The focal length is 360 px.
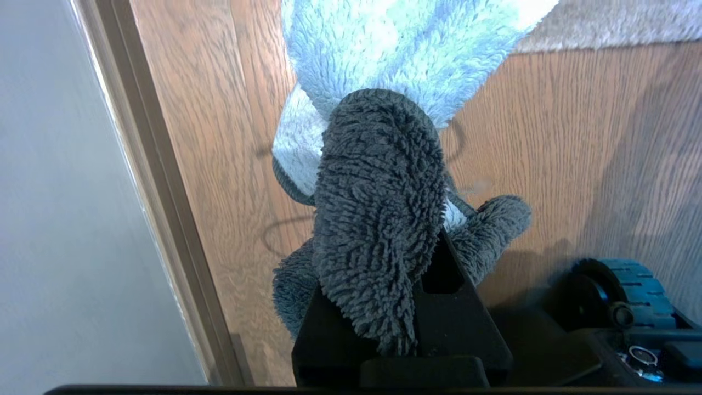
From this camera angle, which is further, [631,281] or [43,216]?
[631,281]

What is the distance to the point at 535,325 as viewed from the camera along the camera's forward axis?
19.06 inches

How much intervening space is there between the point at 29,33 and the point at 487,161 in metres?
0.496

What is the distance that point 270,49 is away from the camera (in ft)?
1.408

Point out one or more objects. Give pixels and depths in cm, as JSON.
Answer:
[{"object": "floor", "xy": [576, 137], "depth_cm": 46.2}]

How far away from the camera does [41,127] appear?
31.1 centimetres

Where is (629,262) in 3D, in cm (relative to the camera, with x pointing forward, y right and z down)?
(47.1, 36.9, 7.6)

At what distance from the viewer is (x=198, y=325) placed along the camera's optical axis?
537 millimetres

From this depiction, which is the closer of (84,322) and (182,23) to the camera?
(84,322)

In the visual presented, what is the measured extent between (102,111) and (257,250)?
10.63 inches

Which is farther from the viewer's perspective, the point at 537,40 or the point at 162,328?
the point at 162,328

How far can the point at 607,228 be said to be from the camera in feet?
1.691

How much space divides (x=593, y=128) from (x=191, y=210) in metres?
0.559

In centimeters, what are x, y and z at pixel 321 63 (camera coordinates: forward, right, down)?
(9.9, -0.8, -3.9)

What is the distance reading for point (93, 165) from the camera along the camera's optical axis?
36.7 cm

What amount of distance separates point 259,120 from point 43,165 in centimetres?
22.8

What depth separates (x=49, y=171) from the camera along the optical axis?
0.316 m

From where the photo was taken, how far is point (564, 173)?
19.04 inches
